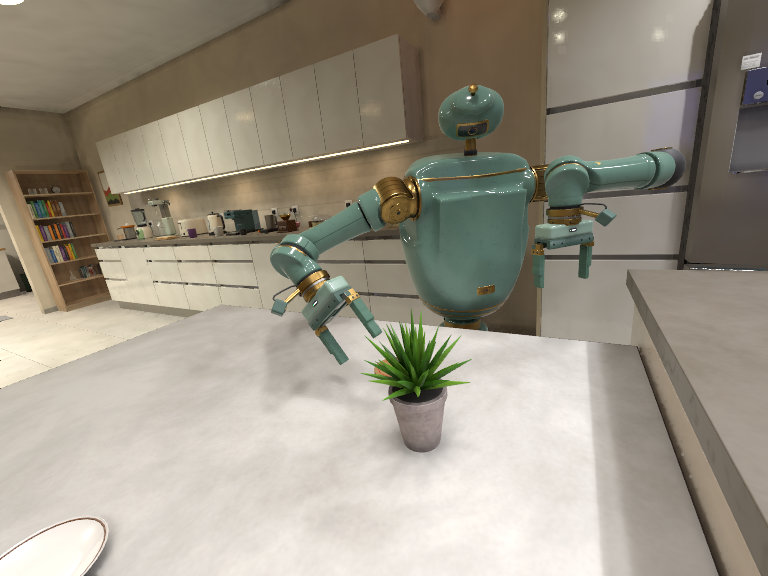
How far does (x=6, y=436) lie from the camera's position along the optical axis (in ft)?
2.140

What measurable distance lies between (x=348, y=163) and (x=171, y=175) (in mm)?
2122

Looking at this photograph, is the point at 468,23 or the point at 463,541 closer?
the point at 463,541

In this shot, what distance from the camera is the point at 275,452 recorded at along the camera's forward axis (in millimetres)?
532

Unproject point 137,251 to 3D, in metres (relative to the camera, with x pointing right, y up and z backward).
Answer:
(-2.903, 0.430, -3.954)

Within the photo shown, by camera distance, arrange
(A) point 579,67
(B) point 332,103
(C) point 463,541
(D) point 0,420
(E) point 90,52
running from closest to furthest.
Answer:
(C) point 463,541 < (D) point 0,420 < (A) point 579,67 < (B) point 332,103 < (E) point 90,52

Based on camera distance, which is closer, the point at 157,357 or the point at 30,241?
the point at 157,357

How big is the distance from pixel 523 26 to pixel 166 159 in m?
3.565

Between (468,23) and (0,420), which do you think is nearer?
(0,420)

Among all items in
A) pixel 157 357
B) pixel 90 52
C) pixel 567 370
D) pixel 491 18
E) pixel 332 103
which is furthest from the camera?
pixel 90 52

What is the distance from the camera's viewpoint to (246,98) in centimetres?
287.6

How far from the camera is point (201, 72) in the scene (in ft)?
11.394

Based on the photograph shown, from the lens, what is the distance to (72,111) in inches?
190.08

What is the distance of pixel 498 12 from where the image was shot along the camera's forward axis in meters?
2.154

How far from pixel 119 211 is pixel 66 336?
2.134 metres

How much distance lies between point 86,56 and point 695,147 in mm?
5025

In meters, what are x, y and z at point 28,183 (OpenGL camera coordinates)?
(-4.920, 1.446, -4.646)

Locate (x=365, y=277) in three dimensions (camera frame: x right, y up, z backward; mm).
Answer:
(-139, 79, -2516)

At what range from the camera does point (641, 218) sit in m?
1.638

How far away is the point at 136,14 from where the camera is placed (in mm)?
2750

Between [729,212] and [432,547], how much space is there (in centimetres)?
182.2

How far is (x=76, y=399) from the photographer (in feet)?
2.501

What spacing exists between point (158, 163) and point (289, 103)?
2007mm
